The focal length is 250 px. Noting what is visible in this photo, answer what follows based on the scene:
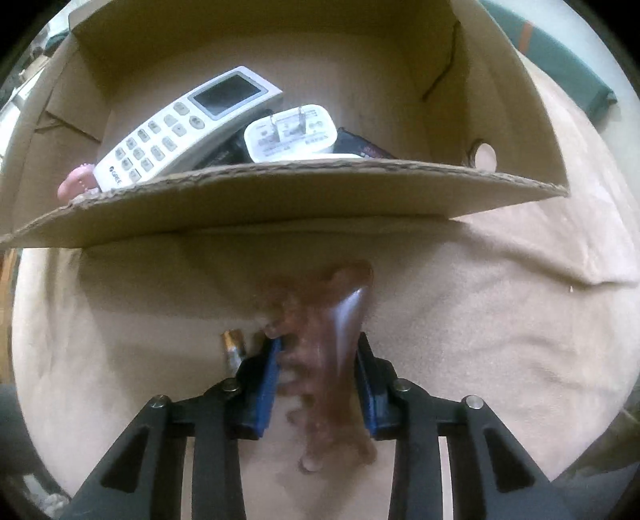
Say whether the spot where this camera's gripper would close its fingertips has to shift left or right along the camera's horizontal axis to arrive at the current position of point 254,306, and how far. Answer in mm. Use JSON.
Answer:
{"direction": "left", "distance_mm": 31}

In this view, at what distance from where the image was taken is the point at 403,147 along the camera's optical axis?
0.453 ft

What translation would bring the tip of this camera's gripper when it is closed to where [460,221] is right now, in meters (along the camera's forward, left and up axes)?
(0.001, -0.086, 0.071)

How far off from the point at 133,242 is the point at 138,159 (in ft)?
0.171

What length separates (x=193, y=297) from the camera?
11.3cm

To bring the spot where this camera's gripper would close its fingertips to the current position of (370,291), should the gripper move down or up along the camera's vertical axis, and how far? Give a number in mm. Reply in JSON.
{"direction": "up", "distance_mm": 30}

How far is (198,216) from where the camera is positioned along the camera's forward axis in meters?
0.097

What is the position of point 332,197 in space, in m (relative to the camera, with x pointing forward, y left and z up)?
(0.090, -0.005, 0.030)

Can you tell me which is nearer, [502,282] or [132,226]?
[132,226]

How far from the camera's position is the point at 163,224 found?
3.98 inches

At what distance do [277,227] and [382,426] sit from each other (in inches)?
4.03

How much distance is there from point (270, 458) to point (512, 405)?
139mm

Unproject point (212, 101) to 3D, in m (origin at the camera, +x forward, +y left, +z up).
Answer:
(0.104, 0.060, 0.100)

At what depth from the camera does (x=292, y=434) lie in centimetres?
9.7

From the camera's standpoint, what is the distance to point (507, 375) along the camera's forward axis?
104 millimetres

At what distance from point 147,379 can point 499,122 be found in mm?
228

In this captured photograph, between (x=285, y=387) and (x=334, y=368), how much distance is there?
0.081 feet

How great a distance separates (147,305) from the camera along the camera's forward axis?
11.0 cm

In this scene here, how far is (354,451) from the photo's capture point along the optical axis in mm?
95

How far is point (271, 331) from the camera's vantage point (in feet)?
0.362

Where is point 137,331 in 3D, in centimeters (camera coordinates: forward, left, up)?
(10.6, 9.9, -2.9)

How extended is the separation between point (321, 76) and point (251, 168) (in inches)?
5.53

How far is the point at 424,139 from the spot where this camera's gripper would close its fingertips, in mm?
151
